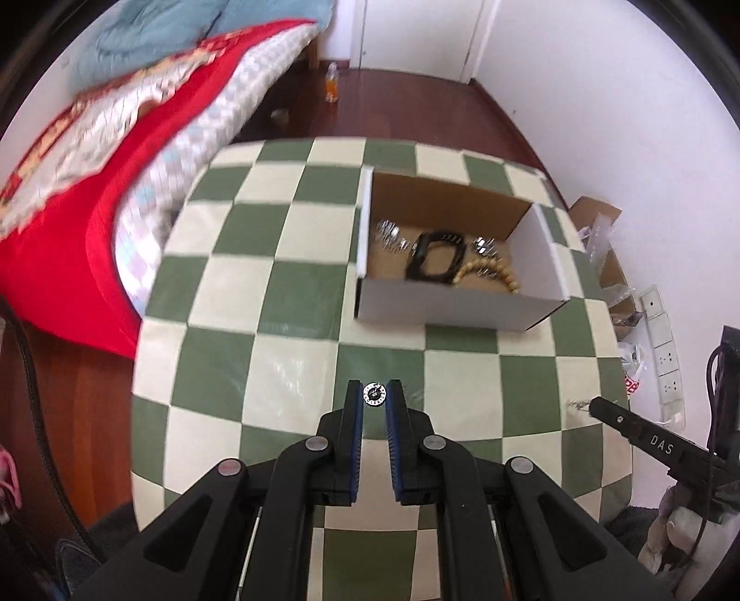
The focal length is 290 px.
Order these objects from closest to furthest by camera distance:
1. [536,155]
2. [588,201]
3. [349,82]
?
1. [588,201]
2. [536,155]
3. [349,82]

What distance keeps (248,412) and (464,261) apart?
24.5 centimetres

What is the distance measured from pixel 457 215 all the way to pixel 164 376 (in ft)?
1.058

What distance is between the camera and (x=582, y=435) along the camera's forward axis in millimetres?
214

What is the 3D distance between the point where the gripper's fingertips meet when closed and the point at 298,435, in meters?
0.106

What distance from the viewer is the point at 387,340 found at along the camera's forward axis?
0.238 metres

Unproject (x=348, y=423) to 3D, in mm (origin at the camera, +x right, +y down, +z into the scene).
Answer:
(-8, 35, 86)

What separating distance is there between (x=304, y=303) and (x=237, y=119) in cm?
46.6

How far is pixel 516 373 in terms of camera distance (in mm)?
236

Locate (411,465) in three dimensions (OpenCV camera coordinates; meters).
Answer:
(0.011, 0.042, 0.070)

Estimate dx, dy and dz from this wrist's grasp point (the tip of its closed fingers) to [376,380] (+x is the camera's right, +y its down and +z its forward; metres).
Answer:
(0.004, 0.018, 0.093)

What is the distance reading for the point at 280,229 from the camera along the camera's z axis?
27.4cm

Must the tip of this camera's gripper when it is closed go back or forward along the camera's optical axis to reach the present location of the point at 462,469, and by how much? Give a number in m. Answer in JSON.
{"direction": "back", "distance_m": 0.067}

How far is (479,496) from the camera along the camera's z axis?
0.053 meters

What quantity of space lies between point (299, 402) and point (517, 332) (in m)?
0.211

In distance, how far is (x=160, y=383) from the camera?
0.198 meters

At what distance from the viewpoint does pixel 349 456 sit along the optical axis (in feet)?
0.237

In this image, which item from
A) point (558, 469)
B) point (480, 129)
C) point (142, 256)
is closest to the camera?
point (558, 469)

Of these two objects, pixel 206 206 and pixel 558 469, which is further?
pixel 206 206

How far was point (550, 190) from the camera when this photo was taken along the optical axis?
36.6 centimetres

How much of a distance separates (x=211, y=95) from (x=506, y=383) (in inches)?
27.45

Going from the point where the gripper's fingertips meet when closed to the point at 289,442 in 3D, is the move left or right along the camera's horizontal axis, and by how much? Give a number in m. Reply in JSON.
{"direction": "left", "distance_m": 0.063}

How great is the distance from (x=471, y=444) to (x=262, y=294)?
0.729 feet

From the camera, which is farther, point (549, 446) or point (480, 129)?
point (480, 129)

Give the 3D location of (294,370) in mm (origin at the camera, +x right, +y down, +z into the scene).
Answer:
(-62, 45, 219)

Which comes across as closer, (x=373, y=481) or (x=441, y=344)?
(x=373, y=481)

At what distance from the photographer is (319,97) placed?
1.194 meters
